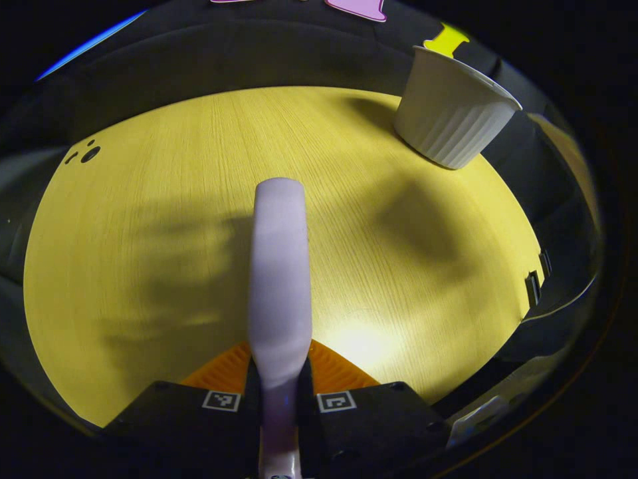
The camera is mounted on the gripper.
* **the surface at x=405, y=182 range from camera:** 255 millimetres
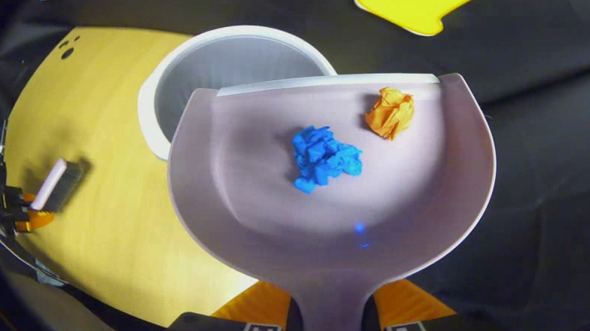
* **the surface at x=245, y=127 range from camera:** 179 millimetres
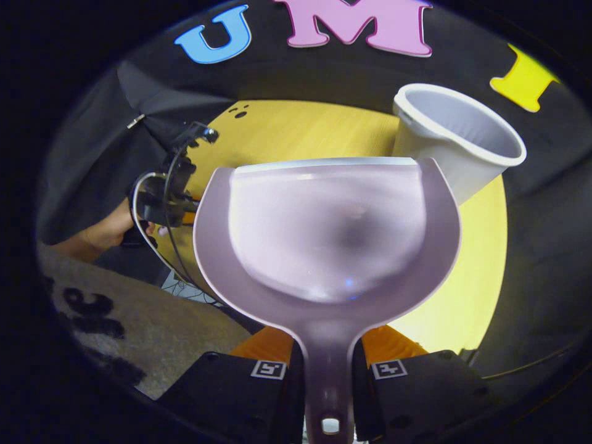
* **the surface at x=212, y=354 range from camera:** 67 millimetres
